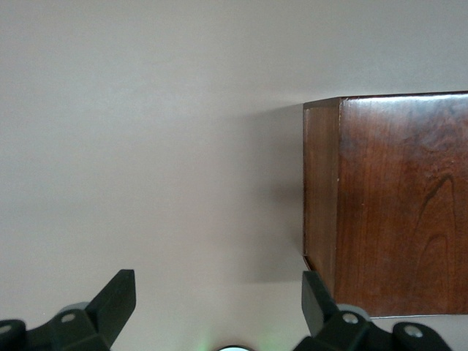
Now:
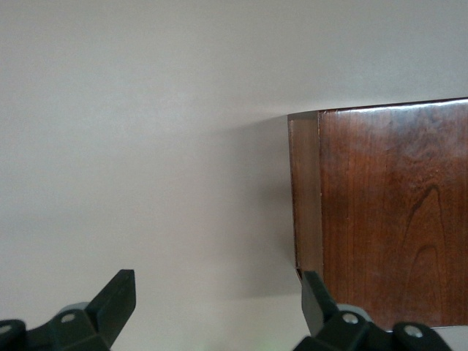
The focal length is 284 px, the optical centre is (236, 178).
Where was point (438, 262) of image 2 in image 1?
[447, 251]
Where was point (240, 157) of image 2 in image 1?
[254, 143]
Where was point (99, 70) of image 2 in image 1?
[119, 51]
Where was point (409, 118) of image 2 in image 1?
[429, 109]
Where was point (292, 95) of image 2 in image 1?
[309, 84]
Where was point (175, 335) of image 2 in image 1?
[181, 315]
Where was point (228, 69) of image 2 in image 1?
[247, 55]
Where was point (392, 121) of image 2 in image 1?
[412, 111]
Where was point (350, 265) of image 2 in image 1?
[362, 250]
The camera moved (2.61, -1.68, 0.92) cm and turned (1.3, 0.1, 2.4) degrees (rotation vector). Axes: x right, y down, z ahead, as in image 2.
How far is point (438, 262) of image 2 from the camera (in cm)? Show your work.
In image 1: (447, 251)
Lens distortion: small
With the camera's turn undone = (447, 251) rotated by (-1.3, -0.1, -2.4) degrees = (450, 249)
Disparity in y = 249 - 262 = -13 px
Pixels from centre = 249 - 178 = 71 px
Depth = (focal length * move down - pixels from centre * move ahead) / disparity = (284 * (-1.68) - 71 * 0.92) / (-13) = (-477.12 - 65.32) / (-13) = -542.44 / (-13) = 41.7 cm
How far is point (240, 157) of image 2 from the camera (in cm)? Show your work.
In image 1: (254, 143)
Lens distortion: small
With the camera's turn undone = (254, 143) rotated by (-1.3, -0.1, -2.4) degrees = (252, 149)
Disparity in x = 252 - 240 = 12 px
Pixels from centre = 252 - 236 = 16 px
Depth = (focal length * move right - pixels from centre * move ahead) / disparity = (284 * 2.61 - 16 * 0.92) / 12 = (741.24 - 14.72) / 12 = 726.52 / 12 = 60.5 cm
